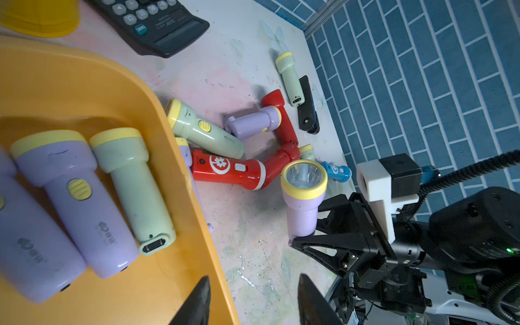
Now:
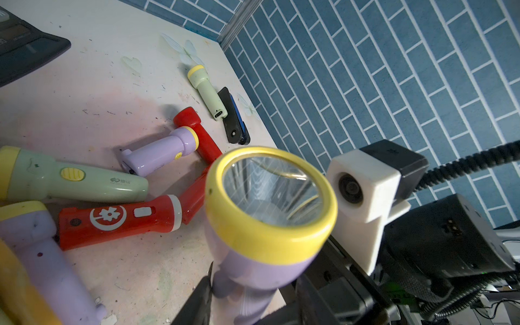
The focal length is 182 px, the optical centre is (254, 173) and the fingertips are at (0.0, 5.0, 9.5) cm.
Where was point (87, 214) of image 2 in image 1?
[208, 158]
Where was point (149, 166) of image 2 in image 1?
[244, 133]
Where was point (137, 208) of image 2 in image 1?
[236, 163]
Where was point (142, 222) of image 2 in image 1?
[237, 175]
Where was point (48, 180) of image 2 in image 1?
[192, 126]
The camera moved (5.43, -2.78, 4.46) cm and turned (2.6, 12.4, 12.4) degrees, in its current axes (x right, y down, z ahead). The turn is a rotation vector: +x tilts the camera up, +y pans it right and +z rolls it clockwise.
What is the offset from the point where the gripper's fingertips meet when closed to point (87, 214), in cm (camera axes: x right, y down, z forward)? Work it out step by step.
Same point in image 1: (208, 158)
Lens distortion: small
Without the rotation = (208, 158) rotated by (-2.6, -12.4, -12.4) degrees = (162, 181)
Shift in x = 162 - 87 = 75 px
Pixels from centre = 162 - 254 = -92 px
Depth = (focal length * move right - pixels from centre * move ahead) / shift = (182 * 5.43 - (-92) * 4.46) / 75 = (988.26 - (-410.32)) / 75 = 1398.58 / 75 = 18.6 cm
Right of the camera ≈ -17.1 cm
Down from the camera ≈ 3.9 cm
Offset = (right, down, depth) - fingertips = (-17.1, 3.9, 18.6) - (0.0, 5.0, 9.5) = (-17.1, -1.1, 9.1) cm
Between the fingers? no
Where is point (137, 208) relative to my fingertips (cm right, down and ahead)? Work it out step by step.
Same point in image 1: (236, 163)
Lens distortion: small
Without the rotation = (236, 163) rotated by (-2.6, -12.4, -12.4) degrees = (194, 180)
Shift in x = 194 - 137 = 57 px
Pixels from centre = 194 - 254 = -60 px
Depth = (focal length * move right - pixels from centre * move ahead) / shift = (182 * 5.43 - (-60) * 4.46) / 57 = (988.26 - (-267.6)) / 57 = 1255.86 / 57 = 22.0 cm
Right of the camera ≈ -14.1 cm
Down from the camera ≈ 4.0 cm
Offset = (right, down, depth) - fingertips = (-14.1, 4.0, 22.0) - (0.0, 5.0, 9.5) = (-14.1, -1.0, 12.5) cm
Between the fingers? no
